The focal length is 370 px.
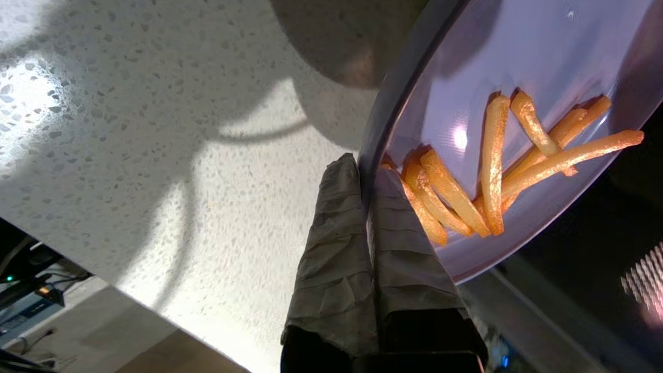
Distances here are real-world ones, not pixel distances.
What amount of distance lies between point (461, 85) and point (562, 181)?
0.128m

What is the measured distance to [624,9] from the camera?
164 mm

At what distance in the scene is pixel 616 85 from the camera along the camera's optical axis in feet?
0.644

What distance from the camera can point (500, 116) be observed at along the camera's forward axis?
0.161m

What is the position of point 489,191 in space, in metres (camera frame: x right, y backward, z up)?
(0.075, -0.177, -0.002)

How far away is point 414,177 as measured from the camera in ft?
0.518

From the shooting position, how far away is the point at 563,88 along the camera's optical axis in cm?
17.9

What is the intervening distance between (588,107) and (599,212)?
0.337 feet

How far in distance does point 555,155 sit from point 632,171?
0.126 meters

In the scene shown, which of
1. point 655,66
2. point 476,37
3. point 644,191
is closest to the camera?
point 476,37

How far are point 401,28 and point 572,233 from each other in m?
0.184

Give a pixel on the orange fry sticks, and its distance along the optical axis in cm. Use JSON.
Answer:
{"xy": [490, 170], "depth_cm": 17.2}

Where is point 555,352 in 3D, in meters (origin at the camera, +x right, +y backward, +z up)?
(0.147, -0.245, -0.109)

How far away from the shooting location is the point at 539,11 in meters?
0.138

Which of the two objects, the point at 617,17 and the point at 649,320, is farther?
the point at 649,320

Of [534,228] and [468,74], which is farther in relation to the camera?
[534,228]

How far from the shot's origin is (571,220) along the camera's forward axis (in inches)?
10.51

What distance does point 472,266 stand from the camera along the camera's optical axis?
0.716 ft
